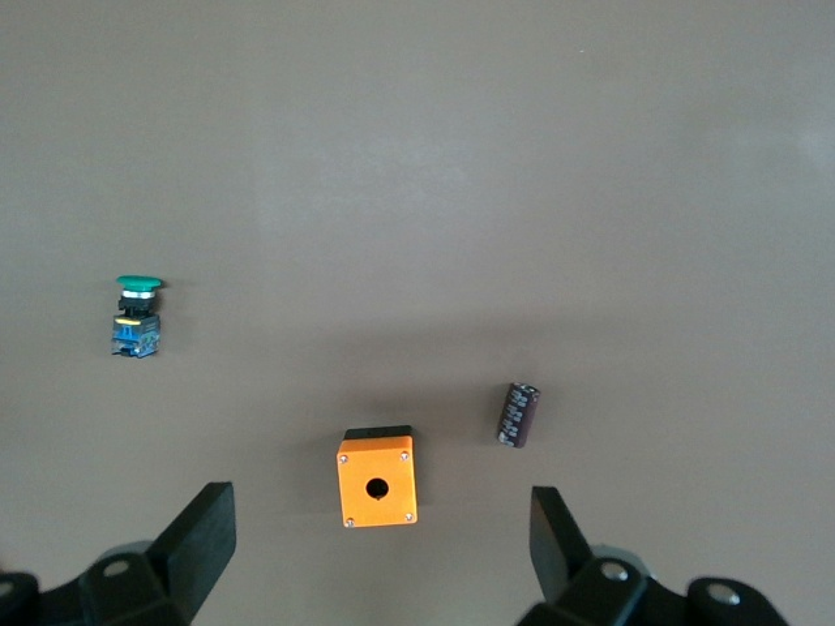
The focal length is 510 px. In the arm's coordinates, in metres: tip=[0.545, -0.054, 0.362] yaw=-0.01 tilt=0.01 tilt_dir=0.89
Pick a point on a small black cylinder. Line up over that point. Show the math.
Small black cylinder: at (523, 397)
Where the gripper would land: (405, 333)
Error right in the picture ≈ 0.121 m
Error up in the picture ≈ -0.064 m
Picture right, in the arm's axes = (cos(yaw), sin(yaw)) = (cos(-0.01), sin(-0.01)) = (1.000, -0.010)
Picture up, in the arm's axes = (-sin(yaw), cos(yaw)) = (0.010, 1.000)
Move = error right × picture right + error up × picture up = 0.121 × (1.000, -0.010) + (-0.064) × (0.010, 1.000) = (0.120, -0.065) m
Target = tip + move = (0.545, -0.054) + (0.120, -0.065) = (0.665, -0.119) m
Distance to move = √(0.120² + (-0.065)²) = 0.136 m
Lined up already (within 0.02 m)? 0.136 ≥ 0.02, so no
